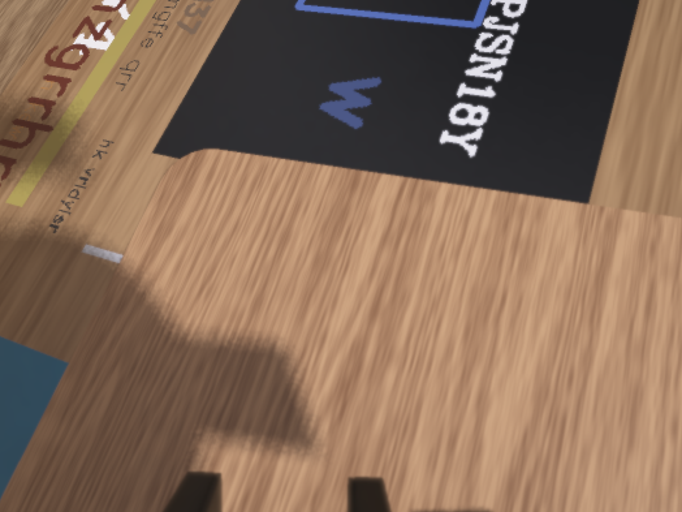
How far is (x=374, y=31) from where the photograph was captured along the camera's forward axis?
236mm

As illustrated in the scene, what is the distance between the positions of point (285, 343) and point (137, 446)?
0.171 ft

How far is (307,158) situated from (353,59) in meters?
0.05

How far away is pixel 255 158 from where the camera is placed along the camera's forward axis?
0.719 feet

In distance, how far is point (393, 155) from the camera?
20.8 centimetres

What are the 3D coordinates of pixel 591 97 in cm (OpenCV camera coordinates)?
(8.2, -5.2, 20.2)

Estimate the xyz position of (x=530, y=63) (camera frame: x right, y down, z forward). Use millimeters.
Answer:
(65, -67, 213)

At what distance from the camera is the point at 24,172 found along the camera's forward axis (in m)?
0.24

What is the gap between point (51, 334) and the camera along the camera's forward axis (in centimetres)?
20.4

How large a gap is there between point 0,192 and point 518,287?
0.20 metres

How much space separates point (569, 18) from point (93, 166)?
0.18 m

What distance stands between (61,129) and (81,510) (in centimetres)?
14.9

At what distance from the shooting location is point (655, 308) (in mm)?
166

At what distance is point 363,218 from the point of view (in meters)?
0.20

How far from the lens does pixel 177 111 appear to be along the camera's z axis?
239mm

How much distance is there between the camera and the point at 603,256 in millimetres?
176

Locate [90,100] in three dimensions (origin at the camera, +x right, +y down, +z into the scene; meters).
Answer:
(-0.104, -0.064, 0.253)
